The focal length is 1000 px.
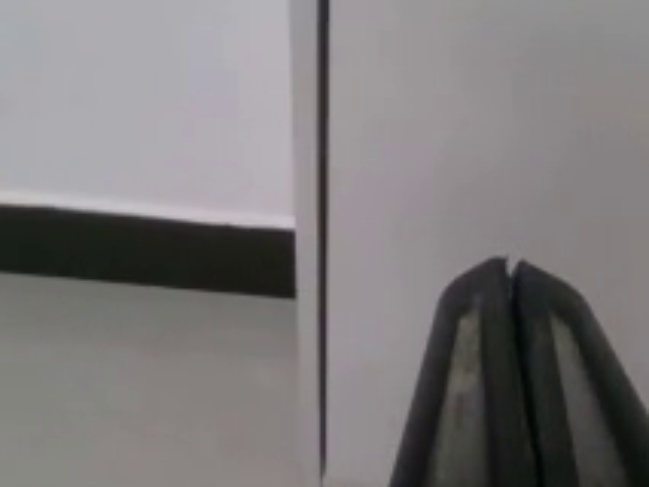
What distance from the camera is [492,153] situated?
31.5 cm

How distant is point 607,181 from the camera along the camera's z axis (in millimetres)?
318

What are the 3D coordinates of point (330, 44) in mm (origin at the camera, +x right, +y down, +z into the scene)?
(2, -58, 295)

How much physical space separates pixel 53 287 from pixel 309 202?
0.40m

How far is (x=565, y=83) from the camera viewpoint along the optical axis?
0.30 metres

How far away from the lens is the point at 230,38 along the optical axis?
576 mm

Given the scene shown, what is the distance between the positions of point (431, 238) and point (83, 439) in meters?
0.35

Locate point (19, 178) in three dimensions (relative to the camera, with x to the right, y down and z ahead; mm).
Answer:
(-195, -40, 658)

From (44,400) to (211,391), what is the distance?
105 mm

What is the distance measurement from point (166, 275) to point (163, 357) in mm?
61

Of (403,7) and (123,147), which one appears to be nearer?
(403,7)

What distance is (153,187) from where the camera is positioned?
651 millimetres

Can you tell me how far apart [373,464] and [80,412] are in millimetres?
259

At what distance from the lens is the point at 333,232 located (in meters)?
0.34

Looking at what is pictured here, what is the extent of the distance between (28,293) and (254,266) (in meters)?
0.16

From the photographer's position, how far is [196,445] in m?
0.61

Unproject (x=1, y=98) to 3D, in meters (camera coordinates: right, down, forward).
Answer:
(-0.193, -0.085, 0.622)

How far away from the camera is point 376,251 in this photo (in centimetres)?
34.8

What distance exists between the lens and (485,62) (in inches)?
11.57
